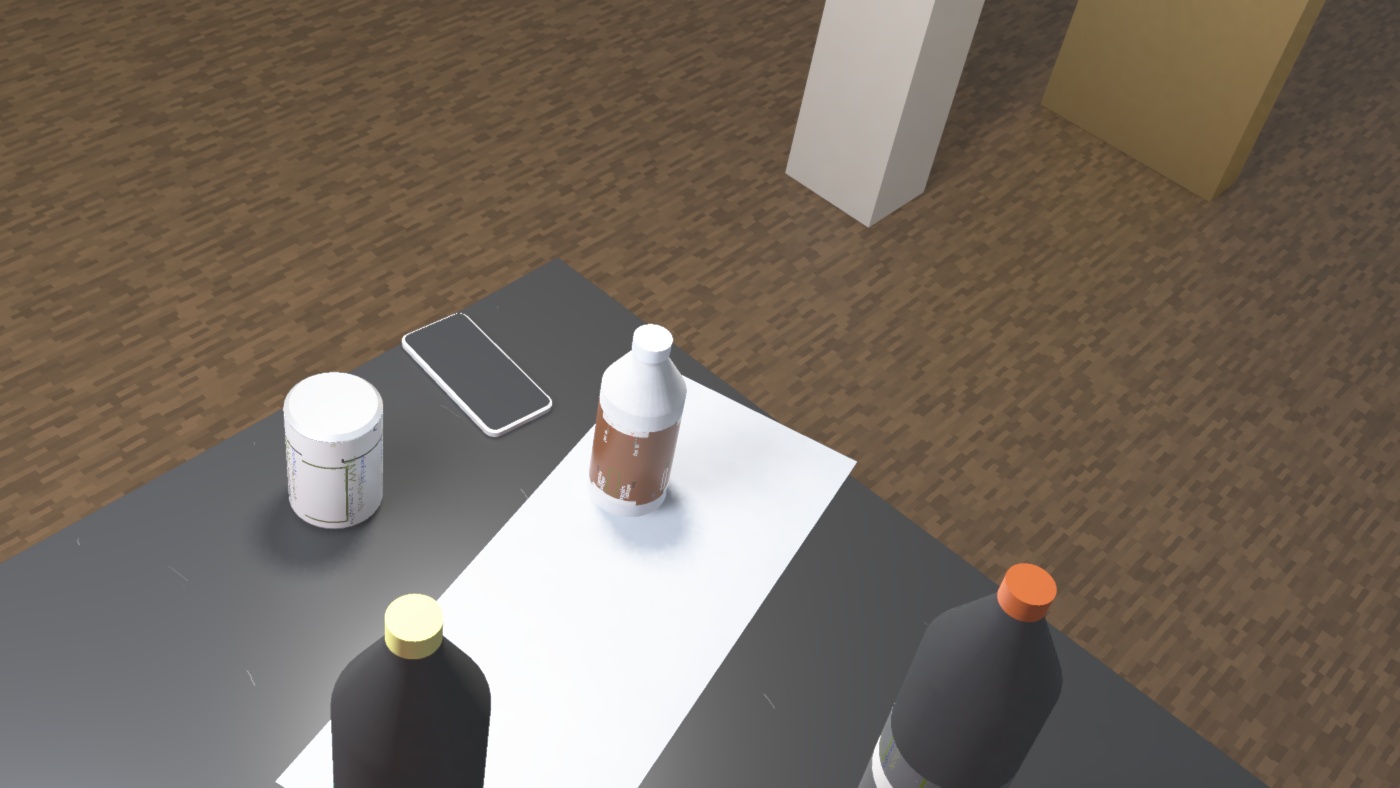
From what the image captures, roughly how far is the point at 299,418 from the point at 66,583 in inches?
8.40

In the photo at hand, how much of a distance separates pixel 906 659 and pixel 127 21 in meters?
2.119

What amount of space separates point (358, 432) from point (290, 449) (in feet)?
0.200

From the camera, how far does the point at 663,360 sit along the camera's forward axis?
1165 mm

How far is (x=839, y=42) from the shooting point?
8.080 ft

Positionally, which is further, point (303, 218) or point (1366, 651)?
point (303, 218)

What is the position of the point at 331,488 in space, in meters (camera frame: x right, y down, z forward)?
(-0.285, 0.073, 1.167)

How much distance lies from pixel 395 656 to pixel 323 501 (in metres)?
0.419

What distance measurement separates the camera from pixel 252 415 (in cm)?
209.7

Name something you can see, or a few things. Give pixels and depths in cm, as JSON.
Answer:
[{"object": "phone", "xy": [477, 374], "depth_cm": 134.1}, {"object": "can", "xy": [334, 449], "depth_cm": 113.6}]

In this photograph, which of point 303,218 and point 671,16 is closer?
point 303,218

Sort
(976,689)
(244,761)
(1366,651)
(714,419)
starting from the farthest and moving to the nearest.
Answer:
(1366,651)
(714,419)
(244,761)
(976,689)

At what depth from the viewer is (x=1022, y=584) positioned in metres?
0.862

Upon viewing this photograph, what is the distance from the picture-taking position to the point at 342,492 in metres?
1.172

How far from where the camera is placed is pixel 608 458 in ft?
4.004

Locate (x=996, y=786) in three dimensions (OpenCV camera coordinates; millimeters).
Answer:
(185, 245, 943)

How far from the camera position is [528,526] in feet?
4.060

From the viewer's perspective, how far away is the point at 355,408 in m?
1.152
